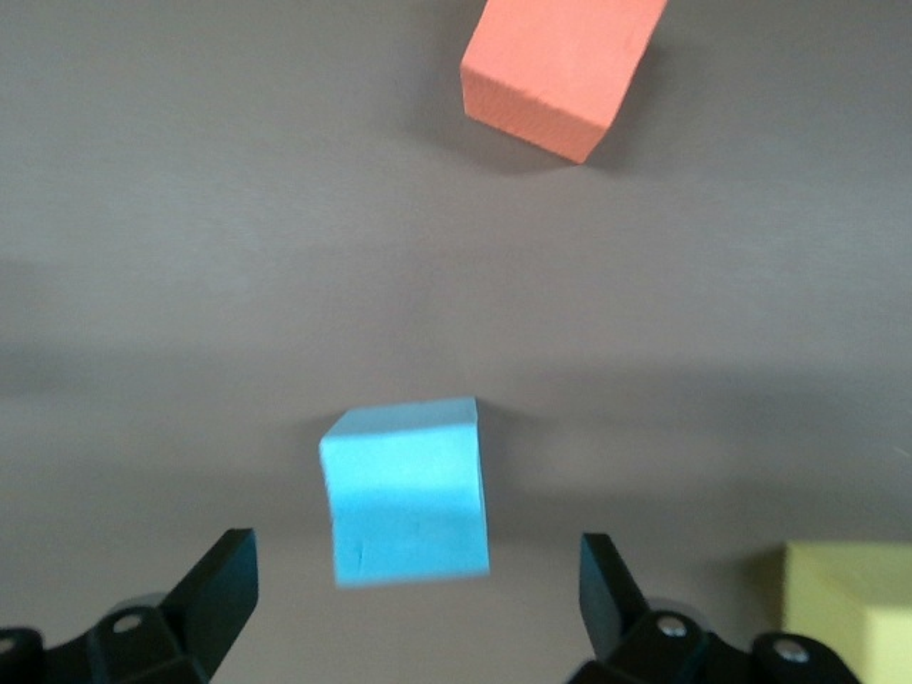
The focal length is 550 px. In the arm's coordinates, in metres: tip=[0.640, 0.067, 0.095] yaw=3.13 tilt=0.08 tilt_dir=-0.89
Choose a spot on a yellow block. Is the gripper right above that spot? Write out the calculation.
Yellow block: pixel (855, 612)
Spot straight below the gripper: (437, 489)
Gap right in the picture: about 0.172 m
Gap up in the picture: about -0.058 m
Picture right, in the arm's axes = (cos(yaw), sin(yaw)) = (cos(3.13), sin(3.13)) = (-1.000, 0.012)
Picture up, in the arm's axes = (-sin(yaw), cos(yaw)) = (-0.012, -1.000)
Move = gap right * picture right + gap up * picture up = 0.172 * (-1.000, 0.012) + (-0.058) * (-0.012, -1.000) = (-0.171, 0.060) m
Target = tip + move = (0.640, 0.067) + (-0.171, 0.060) = (0.469, 0.127) m
Length of the move = sqrt((-0.171)^2 + 0.060^2) = 0.181 m
Lined up (within 0.02 m)? 0.181 >= 0.02, so no
